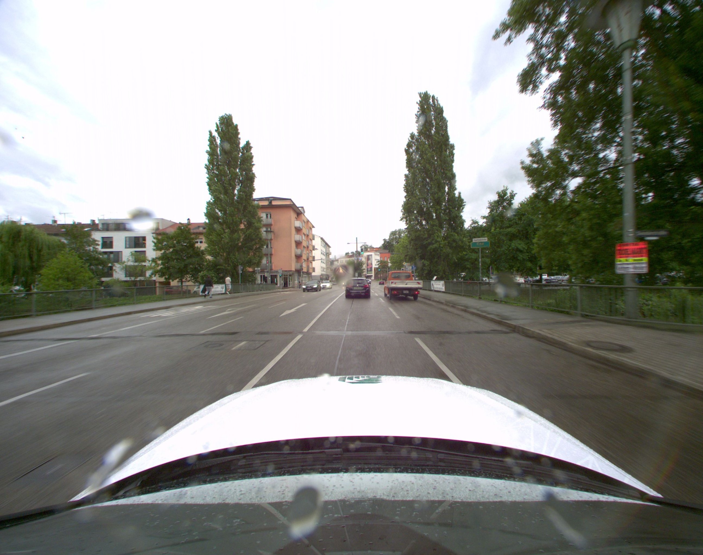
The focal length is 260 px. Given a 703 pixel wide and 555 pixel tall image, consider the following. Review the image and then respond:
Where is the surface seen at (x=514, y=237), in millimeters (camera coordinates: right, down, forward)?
(24643, -5885, 41105)

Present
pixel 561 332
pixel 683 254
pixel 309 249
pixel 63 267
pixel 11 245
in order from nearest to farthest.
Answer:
pixel 561 332 < pixel 683 254 < pixel 63 267 < pixel 11 245 < pixel 309 249

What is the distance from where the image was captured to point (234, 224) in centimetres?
3870

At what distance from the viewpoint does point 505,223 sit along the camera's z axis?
3898 cm

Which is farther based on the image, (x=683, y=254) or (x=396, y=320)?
(x=683, y=254)

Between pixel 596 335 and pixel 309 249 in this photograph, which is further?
pixel 309 249

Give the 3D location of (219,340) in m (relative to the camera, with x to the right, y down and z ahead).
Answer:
(-3.37, 1.56, 6.45)

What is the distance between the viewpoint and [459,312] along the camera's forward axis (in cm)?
1043

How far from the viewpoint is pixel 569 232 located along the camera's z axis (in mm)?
9670

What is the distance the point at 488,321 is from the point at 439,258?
107 feet

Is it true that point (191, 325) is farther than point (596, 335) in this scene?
Yes

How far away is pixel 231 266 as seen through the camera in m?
37.5

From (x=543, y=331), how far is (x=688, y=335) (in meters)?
2.62

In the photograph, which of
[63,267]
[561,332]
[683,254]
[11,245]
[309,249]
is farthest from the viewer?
[309,249]

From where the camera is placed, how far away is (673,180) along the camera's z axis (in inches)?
319

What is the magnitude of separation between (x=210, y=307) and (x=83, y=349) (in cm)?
779

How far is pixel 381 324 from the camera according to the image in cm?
812

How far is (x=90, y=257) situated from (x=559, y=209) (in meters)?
58.7

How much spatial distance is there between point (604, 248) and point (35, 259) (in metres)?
66.1

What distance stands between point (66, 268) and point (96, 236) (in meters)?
26.0

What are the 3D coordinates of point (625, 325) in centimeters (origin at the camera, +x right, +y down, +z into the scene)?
(664, 122, 650)

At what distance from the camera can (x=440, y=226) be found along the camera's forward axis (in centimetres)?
3973

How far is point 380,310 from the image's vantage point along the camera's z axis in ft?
36.8
